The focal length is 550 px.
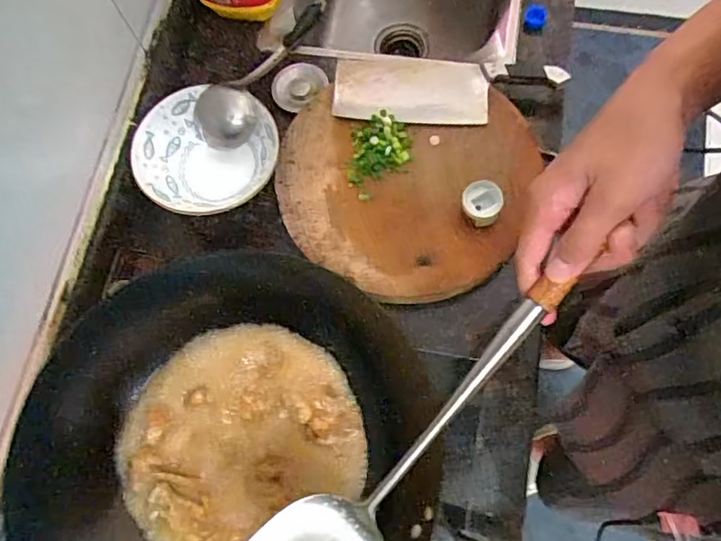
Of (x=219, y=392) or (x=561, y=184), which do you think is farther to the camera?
(x=219, y=392)

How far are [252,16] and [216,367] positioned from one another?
56.8cm

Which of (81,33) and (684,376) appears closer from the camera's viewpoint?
(684,376)

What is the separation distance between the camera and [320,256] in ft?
2.318

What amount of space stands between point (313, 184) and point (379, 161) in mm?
94

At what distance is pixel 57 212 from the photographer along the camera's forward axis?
716 mm

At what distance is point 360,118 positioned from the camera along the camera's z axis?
2.537 feet

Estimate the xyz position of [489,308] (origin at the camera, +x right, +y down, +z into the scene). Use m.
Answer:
(0.168, 0.049, 0.708)

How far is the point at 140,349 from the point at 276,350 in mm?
238

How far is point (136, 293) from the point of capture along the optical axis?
744mm

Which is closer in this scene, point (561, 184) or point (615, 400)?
point (561, 184)

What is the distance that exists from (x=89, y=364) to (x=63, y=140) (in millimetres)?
287

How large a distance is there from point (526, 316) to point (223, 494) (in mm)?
373

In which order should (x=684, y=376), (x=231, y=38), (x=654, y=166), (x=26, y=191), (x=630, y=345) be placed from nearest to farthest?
(x=654, y=166)
(x=684, y=376)
(x=630, y=345)
(x=26, y=191)
(x=231, y=38)

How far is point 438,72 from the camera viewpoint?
79.2 centimetres

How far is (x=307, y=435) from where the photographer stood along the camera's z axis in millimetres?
572

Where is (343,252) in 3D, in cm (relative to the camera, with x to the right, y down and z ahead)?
(-2.1, -2.3, 70.4)

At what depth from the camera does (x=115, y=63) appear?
0.746 meters

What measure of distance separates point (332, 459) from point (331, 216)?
31.0 centimetres

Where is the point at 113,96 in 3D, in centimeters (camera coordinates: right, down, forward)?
(-33.2, -23.4, 76.0)

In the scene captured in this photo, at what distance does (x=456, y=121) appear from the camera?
0.758 m

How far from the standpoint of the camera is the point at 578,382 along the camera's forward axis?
21.59 inches

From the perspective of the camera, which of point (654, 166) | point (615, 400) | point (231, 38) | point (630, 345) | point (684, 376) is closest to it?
point (654, 166)
